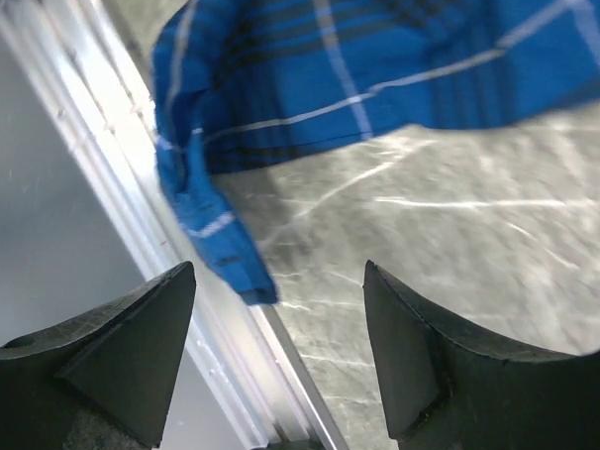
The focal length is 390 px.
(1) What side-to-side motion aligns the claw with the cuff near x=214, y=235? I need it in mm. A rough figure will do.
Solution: The TCP must translate sideways to align with the cuff near x=214, y=235, by 29 mm to the left.
